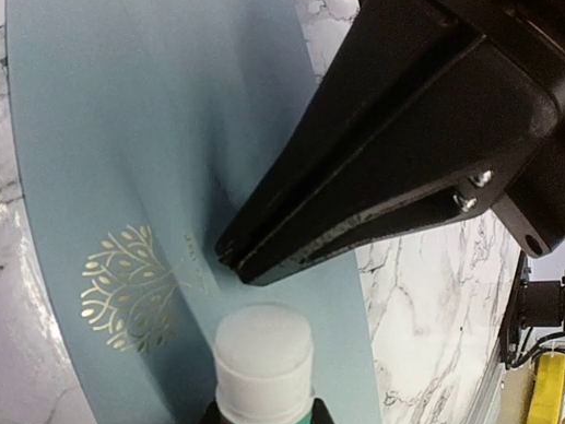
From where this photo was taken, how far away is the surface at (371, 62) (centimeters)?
approximately 7cm
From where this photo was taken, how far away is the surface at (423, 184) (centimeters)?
approximately 7cm
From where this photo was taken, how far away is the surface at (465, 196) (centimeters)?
approximately 9cm
